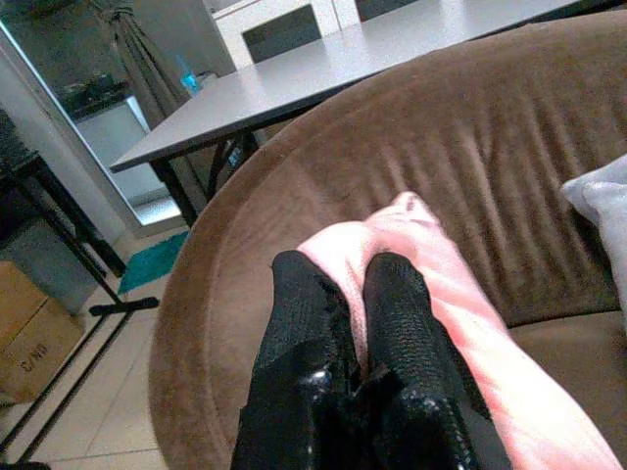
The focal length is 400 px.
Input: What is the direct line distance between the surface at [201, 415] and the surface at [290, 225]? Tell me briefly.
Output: Somewhere around 9.2 inches.
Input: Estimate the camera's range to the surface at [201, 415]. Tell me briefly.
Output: Maybe 16.0 inches.
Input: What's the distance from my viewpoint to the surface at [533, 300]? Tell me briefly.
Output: The depth is 21.1 inches.
